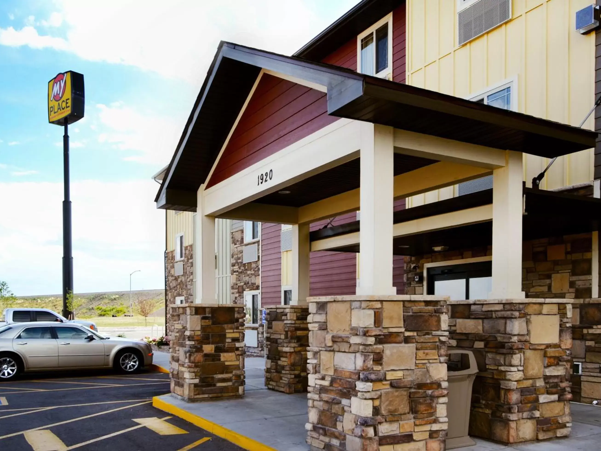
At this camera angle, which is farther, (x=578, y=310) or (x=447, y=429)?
(x=578, y=310)

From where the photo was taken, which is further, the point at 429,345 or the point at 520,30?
the point at 520,30

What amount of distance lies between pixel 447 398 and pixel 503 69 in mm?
8069

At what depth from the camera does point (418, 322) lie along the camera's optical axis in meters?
6.99

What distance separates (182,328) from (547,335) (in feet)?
21.8

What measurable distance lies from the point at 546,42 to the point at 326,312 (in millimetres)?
7710

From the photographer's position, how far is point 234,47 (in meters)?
9.88

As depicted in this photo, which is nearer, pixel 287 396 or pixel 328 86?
pixel 328 86

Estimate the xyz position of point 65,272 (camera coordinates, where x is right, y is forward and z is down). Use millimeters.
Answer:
(-11333, 29919, 2248)

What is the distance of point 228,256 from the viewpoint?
25.3 meters

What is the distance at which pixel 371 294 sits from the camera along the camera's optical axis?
22.6ft

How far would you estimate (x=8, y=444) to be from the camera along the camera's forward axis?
335 inches

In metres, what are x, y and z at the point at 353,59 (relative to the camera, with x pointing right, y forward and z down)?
(1.51, 17.46, -4.72)

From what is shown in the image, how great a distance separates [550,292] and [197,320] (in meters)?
6.58

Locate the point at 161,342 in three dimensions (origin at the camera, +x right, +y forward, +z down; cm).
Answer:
(-586, 2599, 492)

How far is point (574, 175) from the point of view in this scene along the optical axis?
36.4 feet

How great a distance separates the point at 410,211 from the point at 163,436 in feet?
19.1

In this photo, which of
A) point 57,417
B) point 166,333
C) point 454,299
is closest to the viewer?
point 57,417

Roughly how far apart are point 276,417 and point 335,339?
10.5ft

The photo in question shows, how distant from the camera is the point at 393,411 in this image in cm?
674

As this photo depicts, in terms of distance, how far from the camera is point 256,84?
10.7 m

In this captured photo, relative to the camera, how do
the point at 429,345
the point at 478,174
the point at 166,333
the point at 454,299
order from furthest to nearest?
the point at 166,333 > the point at 454,299 > the point at 478,174 > the point at 429,345

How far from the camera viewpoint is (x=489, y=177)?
42.3ft
